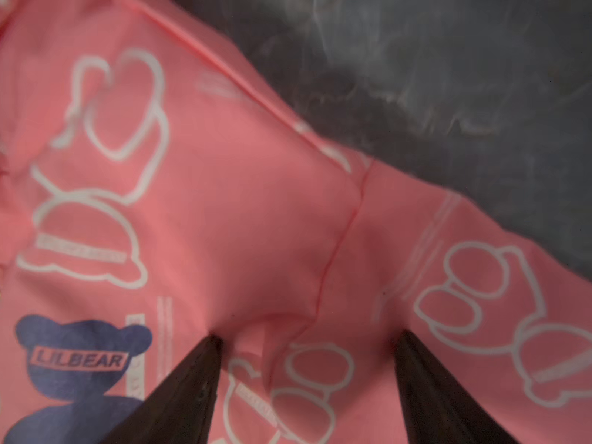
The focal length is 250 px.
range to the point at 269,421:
0.10 m
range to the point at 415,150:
0.09 m
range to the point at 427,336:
0.09 m
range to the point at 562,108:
0.08 m
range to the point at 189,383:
0.08 m
